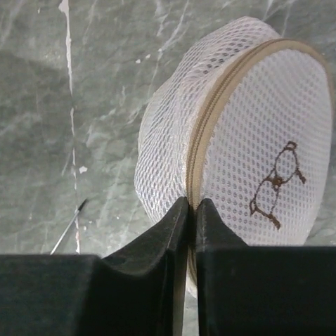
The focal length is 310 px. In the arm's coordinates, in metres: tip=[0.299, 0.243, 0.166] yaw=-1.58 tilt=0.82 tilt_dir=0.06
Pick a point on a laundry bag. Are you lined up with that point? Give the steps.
Laundry bag: at (256, 140)
Spot straight below the gripper: (215, 178)
Gap right in the picture ≈ 0.030 m
Gap up in the picture ≈ 0.031 m
Picture right, in the arm's axes = (cos(yaw), sin(yaw)) = (cos(-1.58), sin(-1.58)) = (-0.009, -1.000)
Picture up, in the arm's axes = (-sin(yaw), cos(yaw)) = (1.000, -0.009)
Move = gap right × picture right + gap up × picture up = 0.030 × (-0.009, -1.000) + 0.031 × (1.000, -0.009) = (0.031, -0.030) m
Goal = tip + move = (0.299, 0.243) + (0.031, -0.030) = (0.330, 0.213) m
Distance to move = √(0.031² + (-0.030)²) = 0.043 m
Lined up (within 0.02 m)? 0.043 ≥ 0.02, so no
